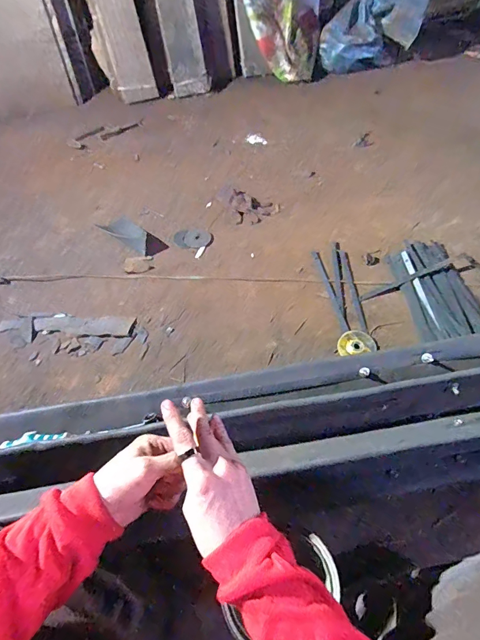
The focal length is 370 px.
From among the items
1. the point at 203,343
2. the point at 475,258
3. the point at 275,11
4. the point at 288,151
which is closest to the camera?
the point at 203,343

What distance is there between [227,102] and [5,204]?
3.421 ft

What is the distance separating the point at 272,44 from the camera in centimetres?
173.6

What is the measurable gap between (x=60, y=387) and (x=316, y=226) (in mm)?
884

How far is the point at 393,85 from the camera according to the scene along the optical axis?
1732mm

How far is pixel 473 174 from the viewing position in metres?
1.373

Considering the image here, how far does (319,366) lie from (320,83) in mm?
1726

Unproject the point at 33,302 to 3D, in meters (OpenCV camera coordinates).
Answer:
(-0.599, -0.049, 1.086)

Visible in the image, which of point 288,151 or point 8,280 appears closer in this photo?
point 8,280

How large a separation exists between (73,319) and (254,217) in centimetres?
64.7

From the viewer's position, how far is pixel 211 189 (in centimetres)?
136.1

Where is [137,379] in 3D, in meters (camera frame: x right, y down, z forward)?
(-0.258, 0.148, 0.936)

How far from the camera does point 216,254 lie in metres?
1.173

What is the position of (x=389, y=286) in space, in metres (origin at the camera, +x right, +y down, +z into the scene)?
(0.419, -0.095, 1.050)

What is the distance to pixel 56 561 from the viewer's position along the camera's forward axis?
327mm

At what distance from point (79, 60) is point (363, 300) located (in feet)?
5.592

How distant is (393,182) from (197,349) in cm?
95.4

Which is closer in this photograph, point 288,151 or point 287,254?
point 287,254

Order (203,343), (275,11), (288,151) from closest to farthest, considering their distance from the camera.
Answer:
(203,343)
(288,151)
(275,11)

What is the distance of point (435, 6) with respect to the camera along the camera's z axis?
78.26 inches

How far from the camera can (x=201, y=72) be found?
1735 mm

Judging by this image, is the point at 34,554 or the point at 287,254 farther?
the point at 287,254

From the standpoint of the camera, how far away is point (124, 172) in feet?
4.666
